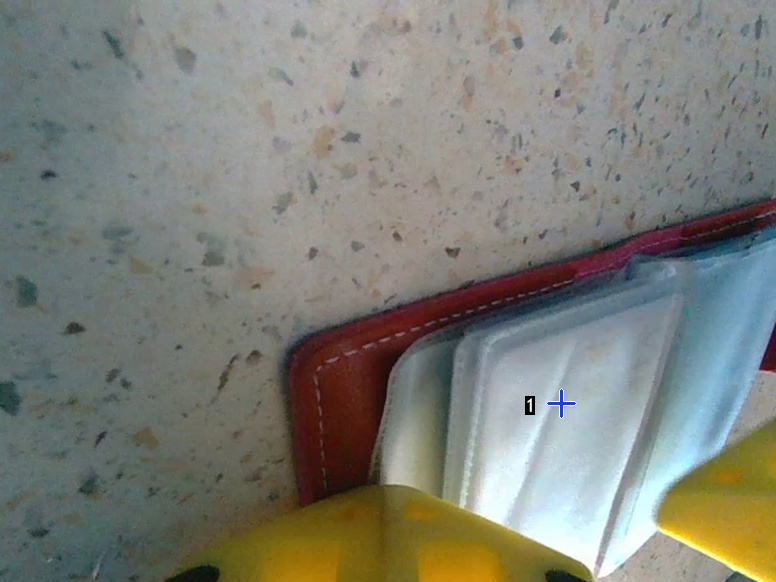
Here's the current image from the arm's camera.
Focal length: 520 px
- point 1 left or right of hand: right
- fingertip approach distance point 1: 1.1 centimeters
